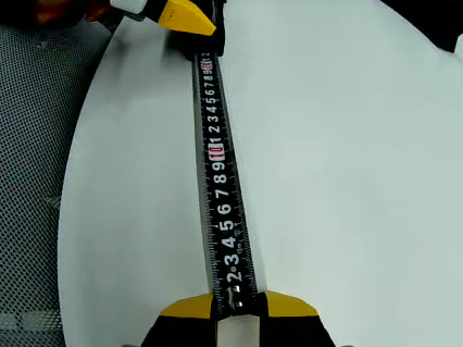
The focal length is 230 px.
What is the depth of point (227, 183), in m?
0.138
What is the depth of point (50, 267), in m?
0.138
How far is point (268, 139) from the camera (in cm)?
17.2
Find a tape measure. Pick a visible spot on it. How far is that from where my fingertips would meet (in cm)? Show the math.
Where the fingertips would meet: pixel (246, 284), depth ~ 12.5 cm
Tape measure: pixel (226, 234), depth ~ 12.0 cm
Ahead = object depth - fingertip depth = 12.0 - 12.5 = -0.5 cm
Right of the fingertips ~ -1.1 cm
Down from the fingertips ~ -3.2 cm
Total distance = sqrt(ahead**2 + right**2 + down**2) = sqrt((-0.5)**2 + (-1.1)**2 + (-3.2)**2) = 3.4 cm
